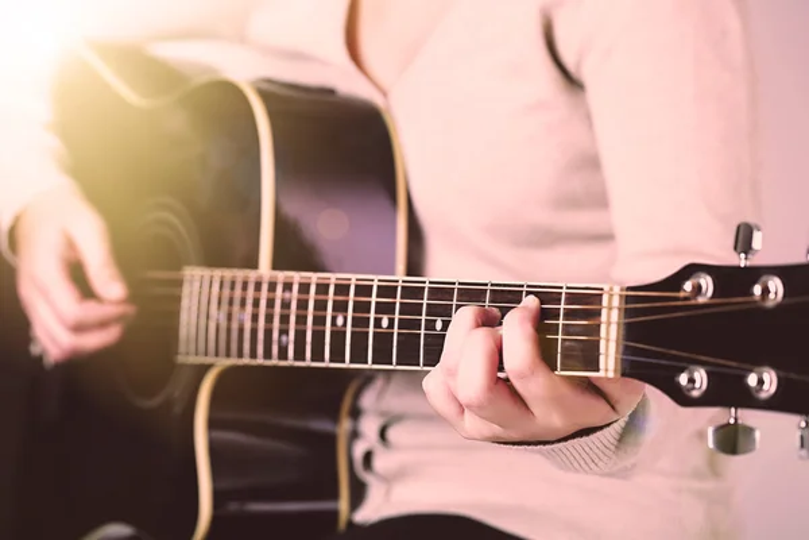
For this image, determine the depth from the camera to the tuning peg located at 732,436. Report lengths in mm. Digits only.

755

